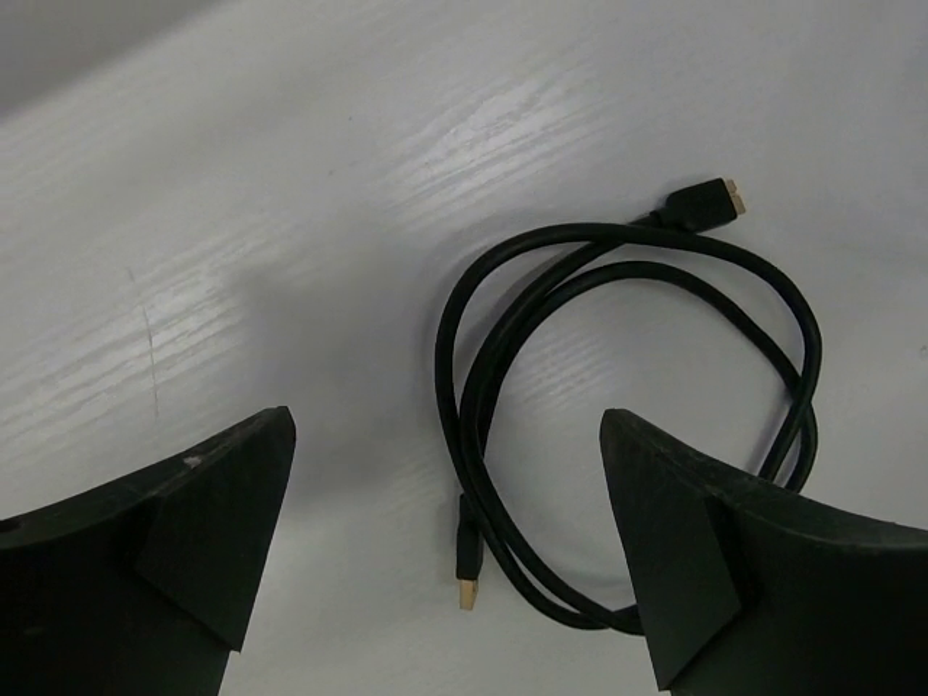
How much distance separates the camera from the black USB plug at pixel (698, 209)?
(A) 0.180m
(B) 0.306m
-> A
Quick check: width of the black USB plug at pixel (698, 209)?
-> 0.015m.
